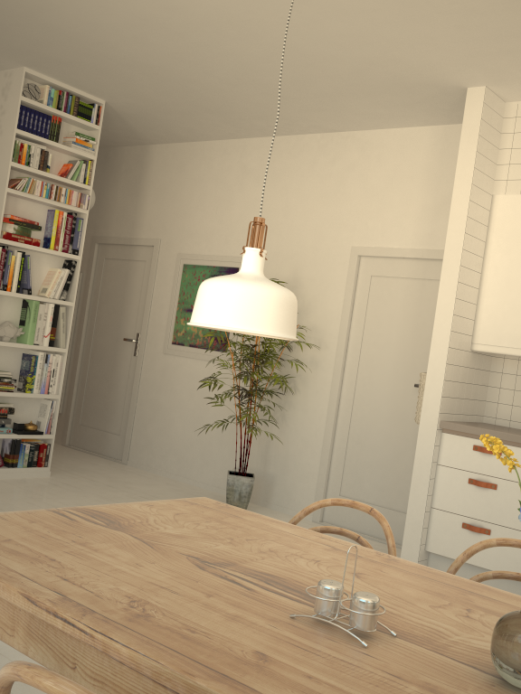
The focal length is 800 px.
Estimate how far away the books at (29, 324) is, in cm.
591.4
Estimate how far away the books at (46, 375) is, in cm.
603.3
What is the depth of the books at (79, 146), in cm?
610.4
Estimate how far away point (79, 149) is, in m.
6.084
